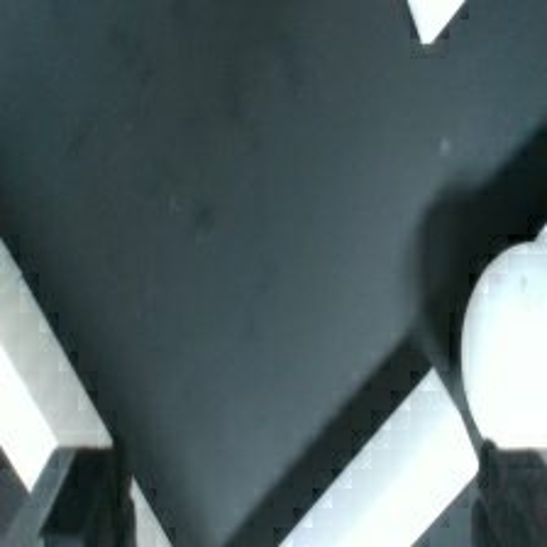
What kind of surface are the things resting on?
A smooth, dark grey surface
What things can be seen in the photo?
White bar-like pieces, a rounded white object, a small white pointed piece, dark gripper fingers
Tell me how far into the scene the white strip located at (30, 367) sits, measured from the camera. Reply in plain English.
Its depth is about 17.9 cm.
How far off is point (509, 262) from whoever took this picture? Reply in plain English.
Roughly 17.7 cm from the viewpoint.
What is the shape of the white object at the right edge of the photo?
The part in view has a smooth, rounded outline.
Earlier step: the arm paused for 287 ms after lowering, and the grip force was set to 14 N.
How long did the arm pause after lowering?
287 ms
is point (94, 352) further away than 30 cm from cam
no
